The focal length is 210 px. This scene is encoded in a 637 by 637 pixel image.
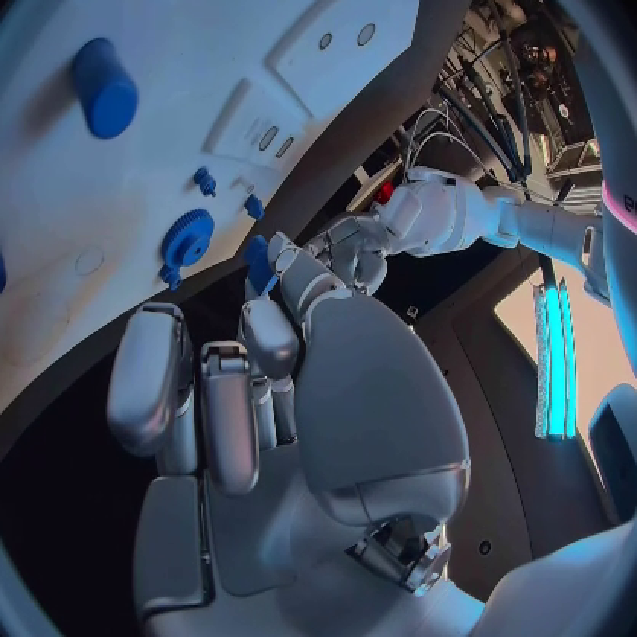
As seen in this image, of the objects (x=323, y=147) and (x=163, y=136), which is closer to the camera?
(x=163, y=136)

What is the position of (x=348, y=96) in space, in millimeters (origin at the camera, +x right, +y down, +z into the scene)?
(38, -214, 193)

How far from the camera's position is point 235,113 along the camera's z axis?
0.350ft

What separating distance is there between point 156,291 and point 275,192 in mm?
207

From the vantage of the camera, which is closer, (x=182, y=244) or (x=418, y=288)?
(x=182, y=244)

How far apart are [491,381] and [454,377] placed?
1.320ft

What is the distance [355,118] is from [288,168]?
0.136 meters

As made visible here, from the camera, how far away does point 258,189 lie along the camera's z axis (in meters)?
0.235

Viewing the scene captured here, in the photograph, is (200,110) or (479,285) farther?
(479,285)

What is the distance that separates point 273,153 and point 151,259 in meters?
0.148

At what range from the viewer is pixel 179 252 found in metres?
0.167

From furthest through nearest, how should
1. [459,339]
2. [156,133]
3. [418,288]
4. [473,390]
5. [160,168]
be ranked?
[418,288] > [459,339] > [473,390] > [160,168] > [156,133]

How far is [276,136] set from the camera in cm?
16.3

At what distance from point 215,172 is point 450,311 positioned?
303.7 centimetres

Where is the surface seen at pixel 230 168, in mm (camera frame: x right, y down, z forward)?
(-80, -112, 161)

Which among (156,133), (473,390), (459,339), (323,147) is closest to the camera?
(156,133)

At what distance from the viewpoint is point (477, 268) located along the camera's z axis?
2.547 meters

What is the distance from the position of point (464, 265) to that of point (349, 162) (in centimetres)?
302.8

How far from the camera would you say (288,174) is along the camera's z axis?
10.99 inches

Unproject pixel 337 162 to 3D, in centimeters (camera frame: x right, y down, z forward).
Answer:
(4.3, -26.8, 39.5)

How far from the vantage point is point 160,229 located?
13.9 centimetres

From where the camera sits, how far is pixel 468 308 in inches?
88.57

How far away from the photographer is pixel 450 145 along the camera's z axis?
1.063 meters
